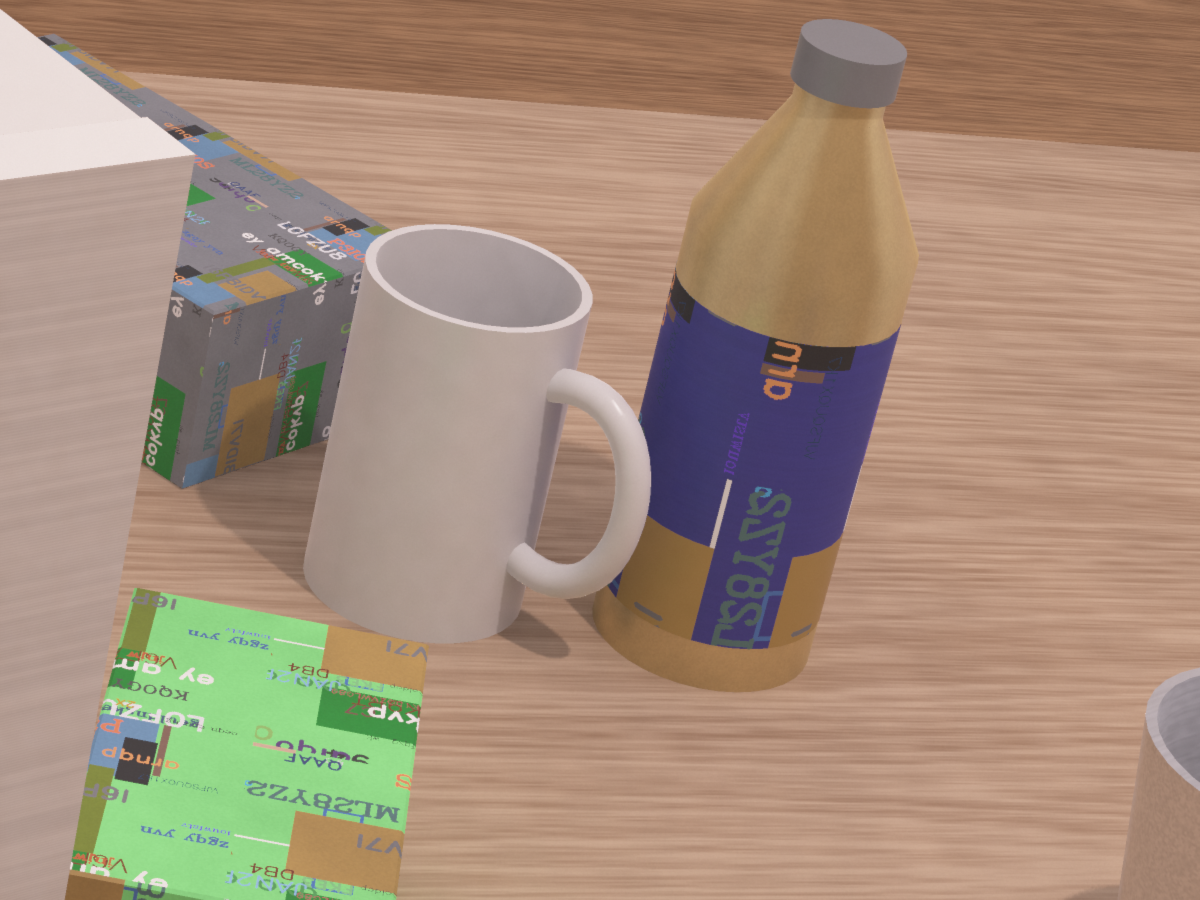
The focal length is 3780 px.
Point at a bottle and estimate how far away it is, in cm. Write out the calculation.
Position in the image: (769, 378)
Endpoints: (691, 685), (856, 23)
Apparent size = √((856 - 691)² + (685 - 23)²) = 682 px
Actual size ≈ 19.8 cm
Distance = focal length × actual size / apparent size = 3780 × 19.8 / 682 = 109.7 cm
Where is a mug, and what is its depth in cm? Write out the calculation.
Position in the image: (461, 438)
Endpoints: (454, 642), (534, 245)
Apparent size = √((534 - 454)² + (642 - 245)²) = 405 px
Actual size ≈ 11.7 cm
Distance = focal length × actual size / apparent size = 3780 × 11.7 / 405 = 109.2 cm
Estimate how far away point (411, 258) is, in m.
1.090
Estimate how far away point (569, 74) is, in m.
3.691
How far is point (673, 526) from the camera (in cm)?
107.8
